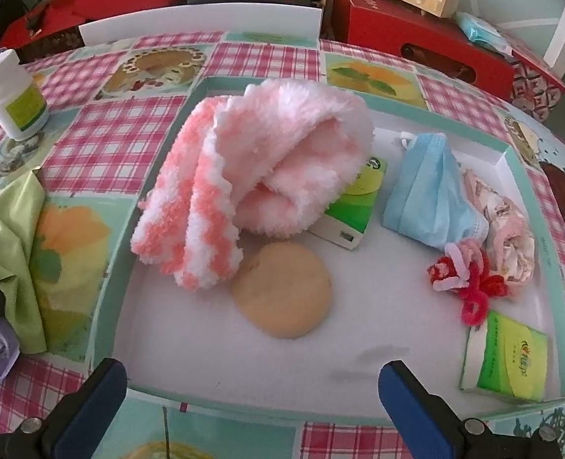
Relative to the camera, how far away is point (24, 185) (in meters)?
0.183

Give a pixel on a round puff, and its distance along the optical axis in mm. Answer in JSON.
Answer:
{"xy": [282, 290], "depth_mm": 145}

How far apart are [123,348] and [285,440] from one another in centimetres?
9.7

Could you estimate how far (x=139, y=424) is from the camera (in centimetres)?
11.9

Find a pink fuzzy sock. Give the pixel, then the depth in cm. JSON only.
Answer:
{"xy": [255, 181], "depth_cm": 14.1}

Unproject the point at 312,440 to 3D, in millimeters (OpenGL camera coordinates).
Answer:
(18, -102, -123)

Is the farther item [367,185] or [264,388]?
[367,185]

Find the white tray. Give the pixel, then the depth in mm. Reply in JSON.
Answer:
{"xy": [195, 359], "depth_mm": 139}

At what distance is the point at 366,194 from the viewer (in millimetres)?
173

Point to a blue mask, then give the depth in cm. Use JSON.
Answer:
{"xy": [427, 191], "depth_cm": 17.7}

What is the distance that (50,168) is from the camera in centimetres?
20.9

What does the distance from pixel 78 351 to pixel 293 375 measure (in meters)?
0.125

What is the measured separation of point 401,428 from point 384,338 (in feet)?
0.247

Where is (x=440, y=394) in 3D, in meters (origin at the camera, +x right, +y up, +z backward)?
(0.093, -0.088, -0.136)

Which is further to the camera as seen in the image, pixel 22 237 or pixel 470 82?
pixel 470 82

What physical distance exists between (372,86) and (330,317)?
25.6cm

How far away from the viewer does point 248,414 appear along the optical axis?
128 millimetres

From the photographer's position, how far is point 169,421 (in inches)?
4.81

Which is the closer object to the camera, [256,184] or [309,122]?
[309,122]

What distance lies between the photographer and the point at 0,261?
14.7 centimetres

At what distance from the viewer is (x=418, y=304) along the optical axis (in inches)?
6.47
